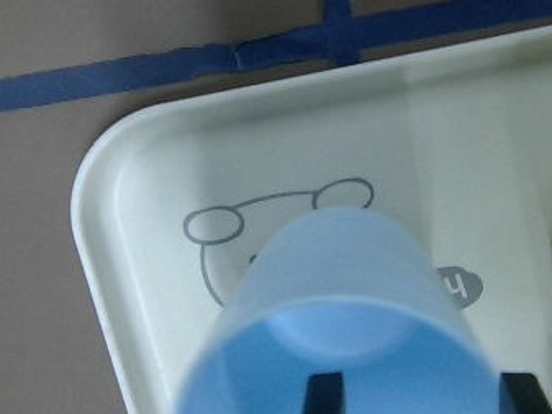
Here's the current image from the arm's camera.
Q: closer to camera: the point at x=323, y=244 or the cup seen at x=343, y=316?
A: the point at x=323, y=244
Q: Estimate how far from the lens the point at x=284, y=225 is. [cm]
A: I'd say 24 cm.
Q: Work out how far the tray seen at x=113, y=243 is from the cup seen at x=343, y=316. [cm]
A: My estimate is 7 cm.
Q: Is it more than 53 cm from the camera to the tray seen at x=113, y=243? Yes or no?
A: No.
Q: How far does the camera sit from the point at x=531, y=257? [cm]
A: 24 cm or so.
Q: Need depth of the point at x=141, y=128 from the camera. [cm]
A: Depth: 23 cm.
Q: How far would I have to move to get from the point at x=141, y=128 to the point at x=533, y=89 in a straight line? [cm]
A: Best guess: 12 cm.
